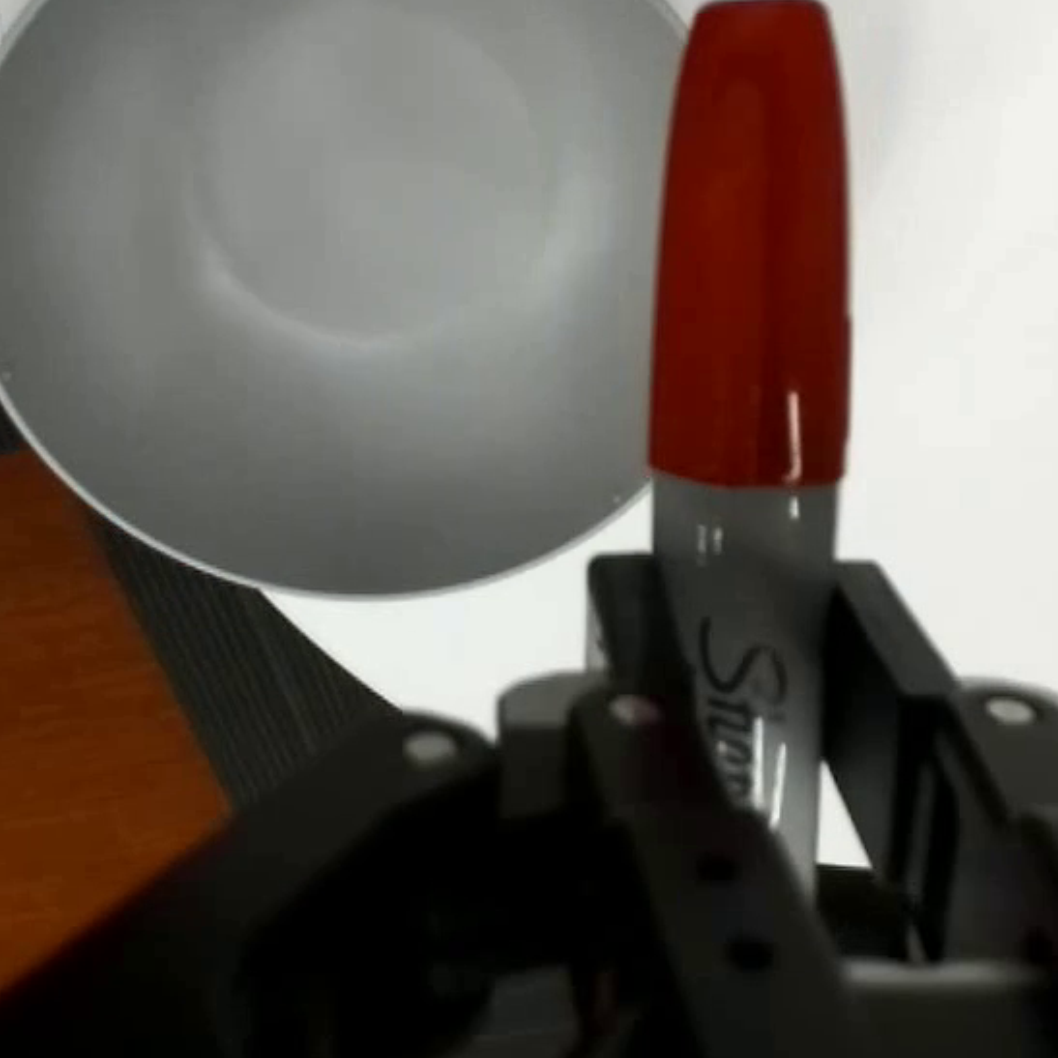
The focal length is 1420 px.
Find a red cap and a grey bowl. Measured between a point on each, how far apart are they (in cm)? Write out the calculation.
Red cap: pixel (751, 287), depth: about 15.0 cm
Grey bowl: pixel (304, 209), depth: about 36.6 cm
Offset across the image: about 9.0 cm
Depth offset = 36.6 - 15.0 = 21.6 cm
Total distance = sqrt(offset across the image^2 + depth offset^2) = sqrt(9.0^2 + 21.6^2) = 23.4 cm
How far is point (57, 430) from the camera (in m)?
0.333
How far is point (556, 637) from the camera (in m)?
0.465
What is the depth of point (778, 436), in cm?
15.1
